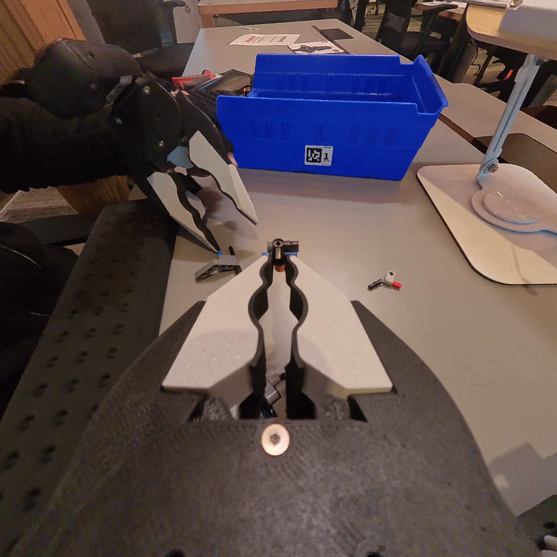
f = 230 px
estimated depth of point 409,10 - 172.6 cm
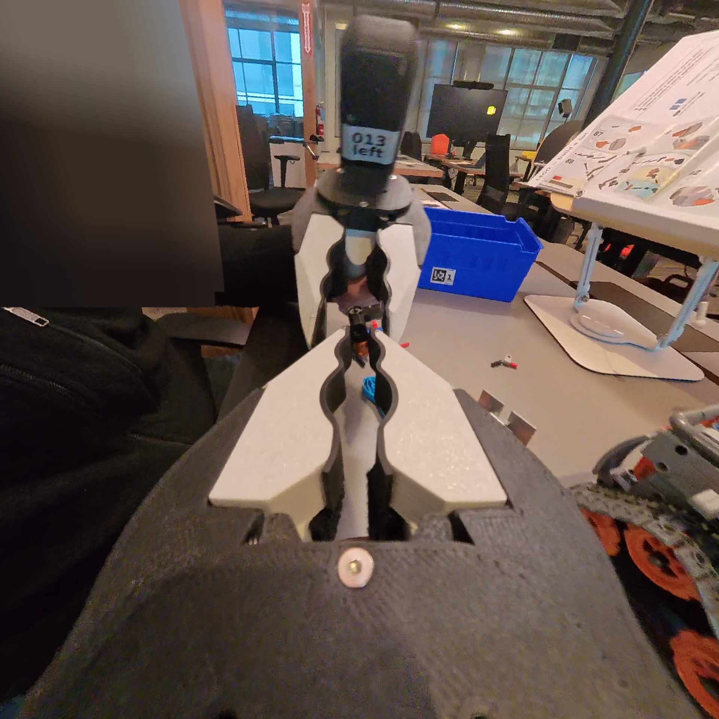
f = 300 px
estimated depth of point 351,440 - 28.6 cm
